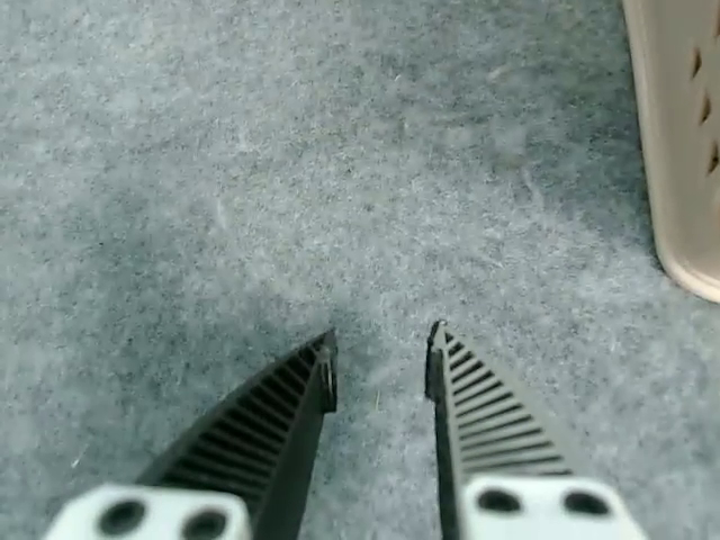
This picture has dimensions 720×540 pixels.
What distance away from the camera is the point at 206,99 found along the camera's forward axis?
0.698ft

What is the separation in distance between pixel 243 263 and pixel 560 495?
0.131m

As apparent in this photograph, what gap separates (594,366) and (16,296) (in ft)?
0.665

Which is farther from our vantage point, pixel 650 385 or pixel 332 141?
pixel 332 141

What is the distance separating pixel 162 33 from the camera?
0.232 metres

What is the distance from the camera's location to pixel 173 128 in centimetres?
21.0

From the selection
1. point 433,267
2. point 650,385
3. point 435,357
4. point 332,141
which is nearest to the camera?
point 435,357

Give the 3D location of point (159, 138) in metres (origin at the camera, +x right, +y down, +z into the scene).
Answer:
(-0.082, -0.053, 0.209)

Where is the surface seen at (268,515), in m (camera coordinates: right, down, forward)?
(-0.015, 0.039, 0.081)

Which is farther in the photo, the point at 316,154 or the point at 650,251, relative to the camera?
the point at 316,154

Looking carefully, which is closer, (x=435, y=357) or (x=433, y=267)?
(x=435, y=357)

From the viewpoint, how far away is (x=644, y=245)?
6.26 inches

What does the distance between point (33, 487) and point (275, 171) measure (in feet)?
0.436

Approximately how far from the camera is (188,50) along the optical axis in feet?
0.740

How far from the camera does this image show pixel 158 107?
0.216 m

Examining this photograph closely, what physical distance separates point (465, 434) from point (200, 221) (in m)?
0.135

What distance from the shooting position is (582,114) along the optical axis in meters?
0.180

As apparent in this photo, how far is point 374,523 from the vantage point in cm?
14.2

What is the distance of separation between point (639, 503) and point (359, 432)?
7.7 cm

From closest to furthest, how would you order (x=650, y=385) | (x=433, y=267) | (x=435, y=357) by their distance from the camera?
(x=435, y=357) < (x=650, y=385) < (x=433, y=267)

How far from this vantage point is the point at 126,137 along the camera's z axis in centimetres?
21.2

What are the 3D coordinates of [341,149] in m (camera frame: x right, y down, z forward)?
(-0.007, -0.045, 0.192)

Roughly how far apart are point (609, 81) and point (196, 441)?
0.179 m
